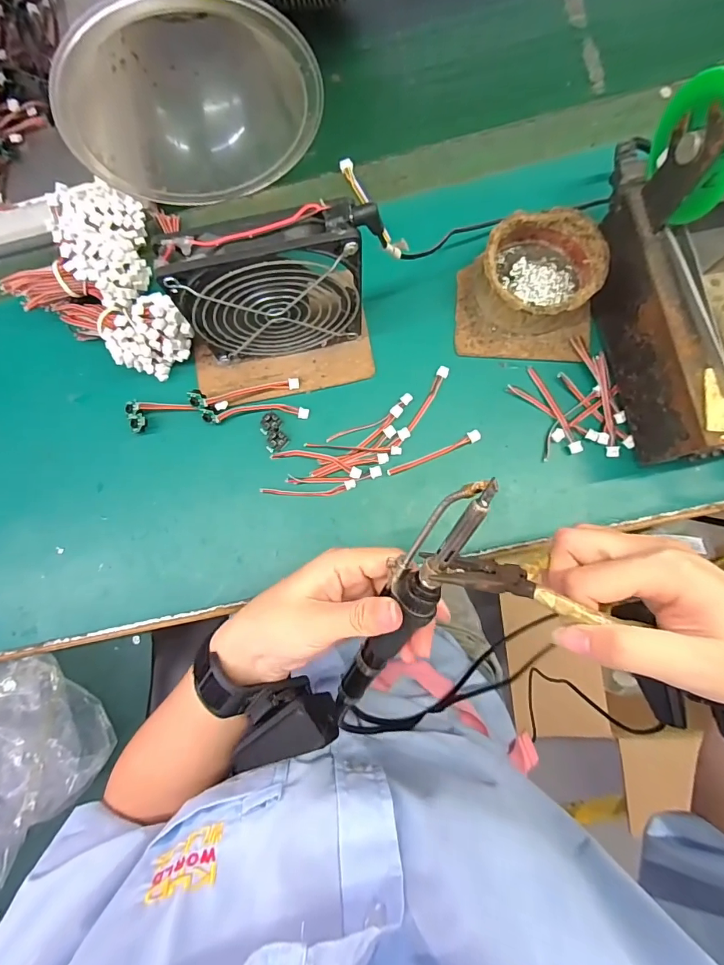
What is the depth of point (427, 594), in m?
0.218
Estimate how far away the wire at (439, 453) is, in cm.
33.6
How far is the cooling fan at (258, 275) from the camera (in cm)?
29.8
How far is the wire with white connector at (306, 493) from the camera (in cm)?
34.1
